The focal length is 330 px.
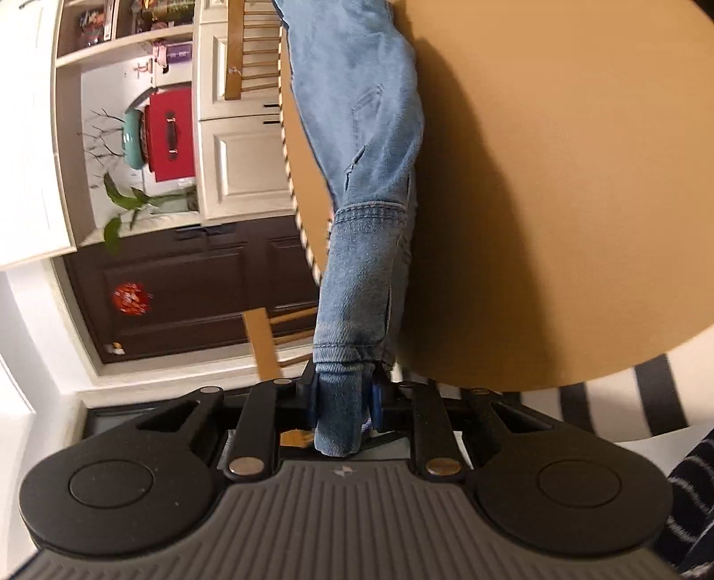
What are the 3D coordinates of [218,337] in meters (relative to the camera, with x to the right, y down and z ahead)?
(-0.959, 0.249, 2.180)

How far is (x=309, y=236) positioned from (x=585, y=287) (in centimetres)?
43.7

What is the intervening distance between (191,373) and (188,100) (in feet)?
5.473

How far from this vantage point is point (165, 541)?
3.4 cm

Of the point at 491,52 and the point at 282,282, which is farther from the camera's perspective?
the point at 282,282

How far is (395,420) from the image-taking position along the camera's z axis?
0.093m

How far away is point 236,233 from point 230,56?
1.081 m

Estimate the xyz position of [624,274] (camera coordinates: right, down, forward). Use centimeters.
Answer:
(8.5, -0.9, 8.0)

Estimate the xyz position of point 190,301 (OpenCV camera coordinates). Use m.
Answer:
(-1.063, 0.000, 1.955)

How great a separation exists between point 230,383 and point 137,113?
5.920 ft

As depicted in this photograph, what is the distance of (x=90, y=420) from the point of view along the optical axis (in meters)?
1.717

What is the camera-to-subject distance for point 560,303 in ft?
0.350

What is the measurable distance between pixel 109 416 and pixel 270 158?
2070mm

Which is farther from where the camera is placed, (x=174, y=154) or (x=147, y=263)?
(x=147, y=263)

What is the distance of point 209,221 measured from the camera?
4.310 ft

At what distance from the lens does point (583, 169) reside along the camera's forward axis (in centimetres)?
8.7

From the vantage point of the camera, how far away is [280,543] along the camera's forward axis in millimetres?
39

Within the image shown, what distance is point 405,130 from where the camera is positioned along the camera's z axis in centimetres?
12.9

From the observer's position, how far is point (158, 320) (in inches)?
75.64

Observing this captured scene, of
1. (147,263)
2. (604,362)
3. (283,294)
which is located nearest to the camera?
(604,362)

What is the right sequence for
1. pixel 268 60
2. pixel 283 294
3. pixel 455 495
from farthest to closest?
1. pixel 283 294
2. pixel 268 60
3. pixel 455 495

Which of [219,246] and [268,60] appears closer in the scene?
[268,60]

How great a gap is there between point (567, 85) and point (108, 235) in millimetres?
1831
